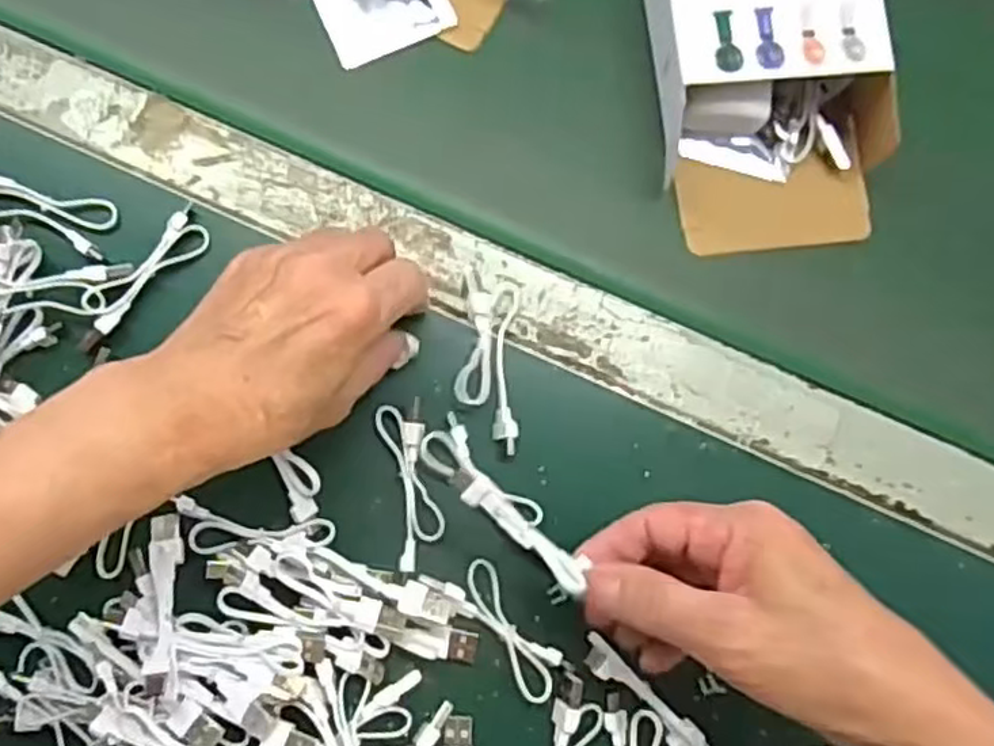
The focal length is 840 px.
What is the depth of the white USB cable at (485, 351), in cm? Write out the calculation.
Endpoints: (471, 265), (508, 458)
Real size ≈ 9.2 cm
Size in pixels = √((508 - 471)² + (458 - 265)²) = 197 px
Depth = focal length · real size / size in pixels = 840 · 9.2 / 197 = 39.2 cm
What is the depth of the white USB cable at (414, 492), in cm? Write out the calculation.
Endpoints: (388, 405), (416, 574)
Real size ≈ 7.7 cm
Size in pixels = √((416 - 388)² + (574 - 405)²) = 171 px
Depth = focal length · real size / size in pixels = 840 · 7.7 / 171 = 37.8 cm
